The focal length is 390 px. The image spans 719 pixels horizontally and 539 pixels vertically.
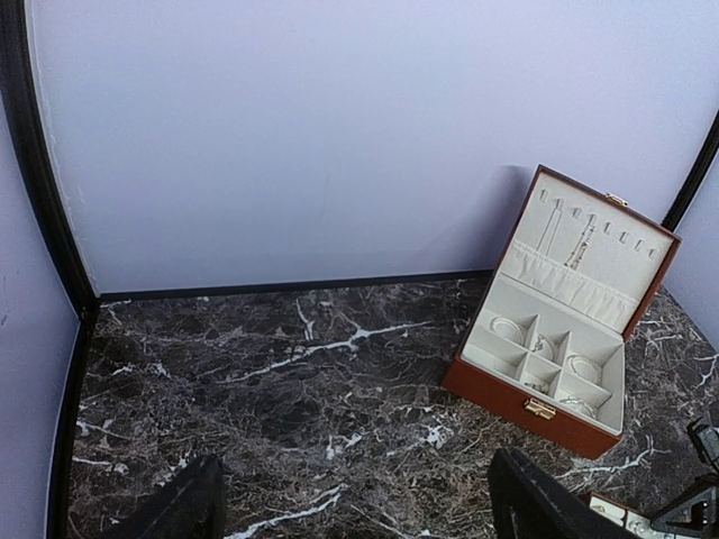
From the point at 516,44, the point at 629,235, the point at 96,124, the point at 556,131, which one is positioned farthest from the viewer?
the point at 556,131

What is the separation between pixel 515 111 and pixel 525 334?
12.27 inches

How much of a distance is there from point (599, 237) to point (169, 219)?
22.38 inches

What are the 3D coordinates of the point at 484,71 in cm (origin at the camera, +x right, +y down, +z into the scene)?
(16.4, -24.3, 40.7)

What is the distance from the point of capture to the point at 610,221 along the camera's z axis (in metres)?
0.44

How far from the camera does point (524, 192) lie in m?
0.55

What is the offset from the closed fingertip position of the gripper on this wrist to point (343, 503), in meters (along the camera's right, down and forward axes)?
(-0.009, 0.169, 0.232)

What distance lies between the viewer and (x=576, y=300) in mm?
490

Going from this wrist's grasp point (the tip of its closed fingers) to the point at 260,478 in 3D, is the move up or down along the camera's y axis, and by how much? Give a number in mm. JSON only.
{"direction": "down", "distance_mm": 148}

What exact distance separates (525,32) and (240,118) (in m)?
0.36

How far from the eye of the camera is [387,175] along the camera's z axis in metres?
0.48

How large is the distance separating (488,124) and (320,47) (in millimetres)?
238

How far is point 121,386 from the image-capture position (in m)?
0.38

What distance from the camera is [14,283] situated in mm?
304

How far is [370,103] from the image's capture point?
41.1 cm

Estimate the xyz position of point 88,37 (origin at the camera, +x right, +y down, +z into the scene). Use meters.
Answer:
(-0.265, -0.236, 0.277)

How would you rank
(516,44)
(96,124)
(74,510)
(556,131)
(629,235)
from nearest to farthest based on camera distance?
(74,510) → (96,124) → (516,44) → (629,235) → (556,131)

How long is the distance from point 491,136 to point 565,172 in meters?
0.18

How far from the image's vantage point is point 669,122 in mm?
520

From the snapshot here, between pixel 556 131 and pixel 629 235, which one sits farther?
pixel 556 131

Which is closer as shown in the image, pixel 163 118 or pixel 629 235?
pixel 163 118

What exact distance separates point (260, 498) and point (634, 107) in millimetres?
763

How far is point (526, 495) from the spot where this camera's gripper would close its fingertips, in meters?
0.04

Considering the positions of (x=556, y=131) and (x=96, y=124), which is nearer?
(x=96, y=124)

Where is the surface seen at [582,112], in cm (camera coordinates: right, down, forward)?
(34.9, -23.8, 47.5)

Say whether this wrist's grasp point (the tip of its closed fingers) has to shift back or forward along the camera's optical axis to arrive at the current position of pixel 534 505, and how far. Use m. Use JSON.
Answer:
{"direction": "back", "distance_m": 0.027}

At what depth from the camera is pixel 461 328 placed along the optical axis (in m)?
0.52
